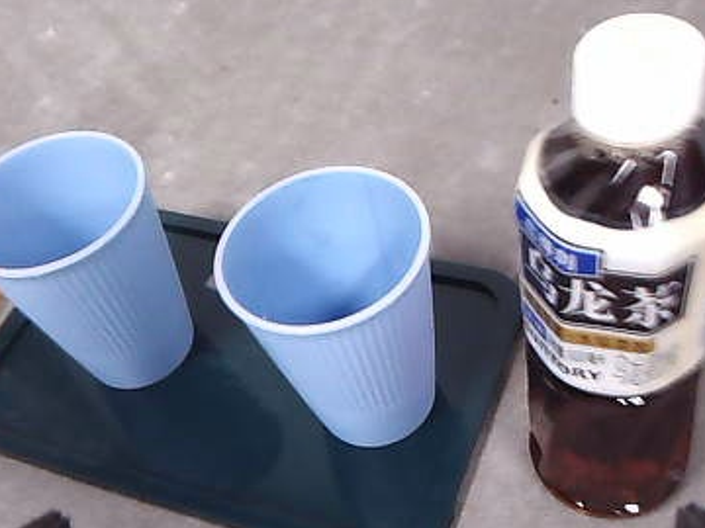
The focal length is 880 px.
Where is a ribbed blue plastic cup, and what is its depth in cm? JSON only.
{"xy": [57, 221], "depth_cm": 40.9}
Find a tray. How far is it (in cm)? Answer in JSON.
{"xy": [220, 444], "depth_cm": 40.9}
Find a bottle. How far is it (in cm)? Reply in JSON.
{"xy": [627, 190], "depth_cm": 22.6}
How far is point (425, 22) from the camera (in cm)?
57.2
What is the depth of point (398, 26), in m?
0.576
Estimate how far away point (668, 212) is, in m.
0.226
